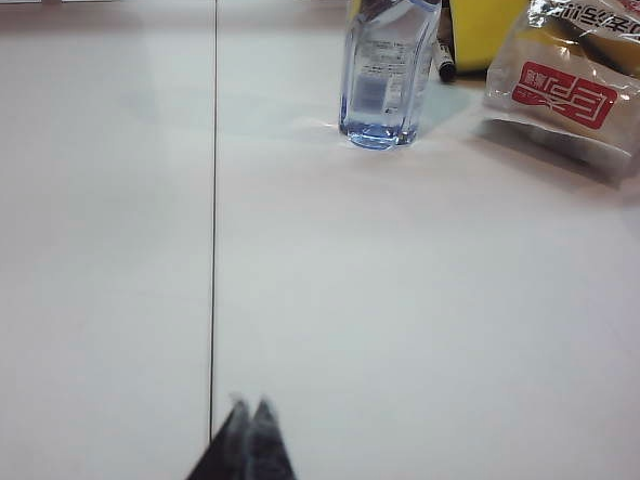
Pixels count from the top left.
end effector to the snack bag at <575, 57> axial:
27 cm
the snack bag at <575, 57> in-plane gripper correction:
18 cm to the right; 0 cm up
